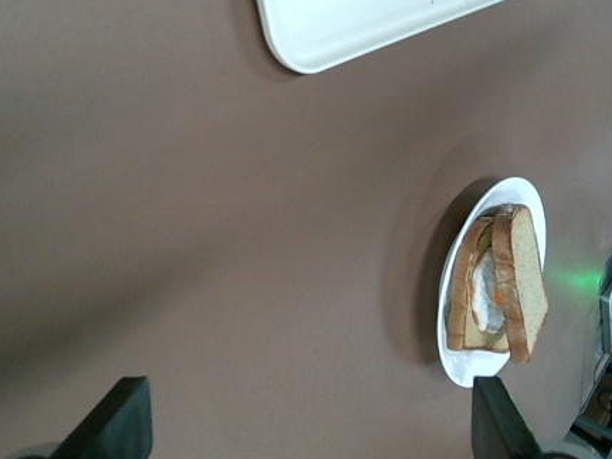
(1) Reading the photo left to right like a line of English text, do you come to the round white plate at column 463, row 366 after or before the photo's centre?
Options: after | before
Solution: after
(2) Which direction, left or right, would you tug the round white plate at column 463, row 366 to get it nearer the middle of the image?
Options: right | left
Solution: left
